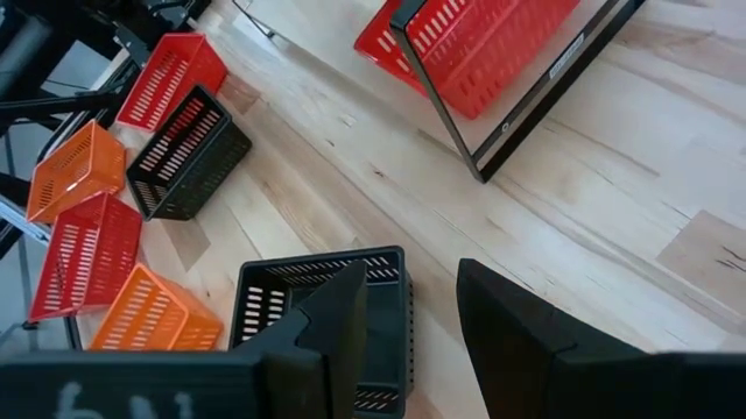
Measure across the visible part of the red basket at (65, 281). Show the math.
Actual size ~ 15.5 cm
Opposite edges: (75, 313), (107, 194)
Size in the image = sqrt((107 - 75)**2 + (313 - 194)**2) = 123 px
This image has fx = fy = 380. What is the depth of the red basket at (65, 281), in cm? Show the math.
Distance from the camera = focal length * actual size / size in the image = 380 * 15.5 / 123 = 47.9 cm
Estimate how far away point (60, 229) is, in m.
0.546
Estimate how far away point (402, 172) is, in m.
0.362
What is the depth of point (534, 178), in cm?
30.3
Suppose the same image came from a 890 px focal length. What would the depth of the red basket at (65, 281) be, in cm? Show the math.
Distance from the camera = focal length * actual size / size in the image = 890 * 15.5 / 123 = 112.2 cm
